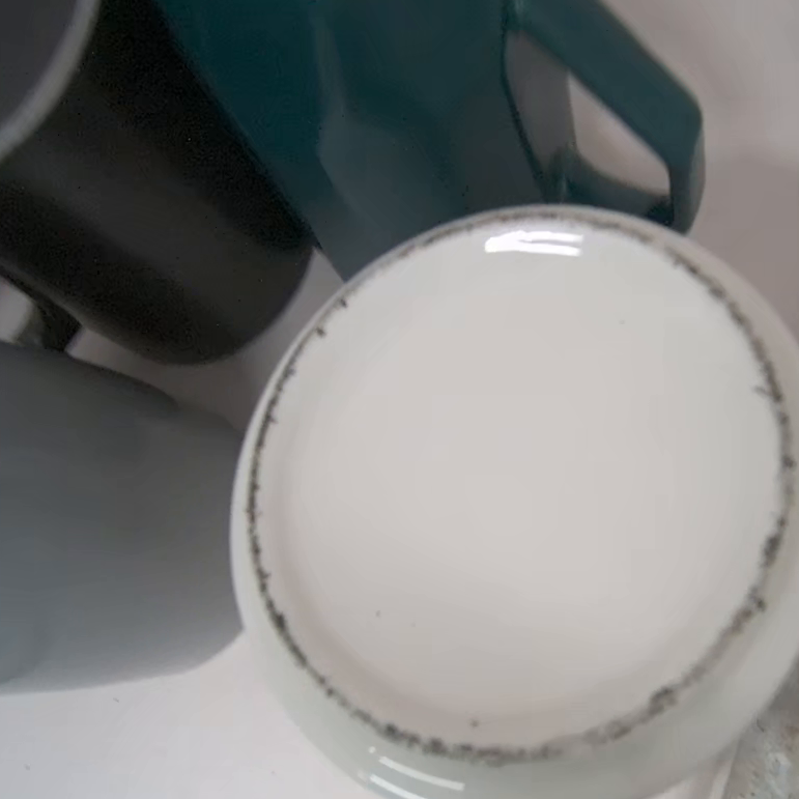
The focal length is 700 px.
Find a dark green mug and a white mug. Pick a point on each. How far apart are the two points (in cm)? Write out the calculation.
Dark green mug: at (376, 5), depth ~ 11.7 cm
White mug: at (535, 476), depth ~ 9.2 cm
Offset in the image plane ~ 7.9 cm
Depth offset = 11.7 - 9.2 = 2.5 cm
Total distance = sqrt(offset in the image plane**2 + depth offset**2) = sqrt(7.9**2 + 2.5**2) = 8.3 cm
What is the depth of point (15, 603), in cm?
14.0
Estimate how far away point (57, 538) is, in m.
0.143
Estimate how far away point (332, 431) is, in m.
0.096
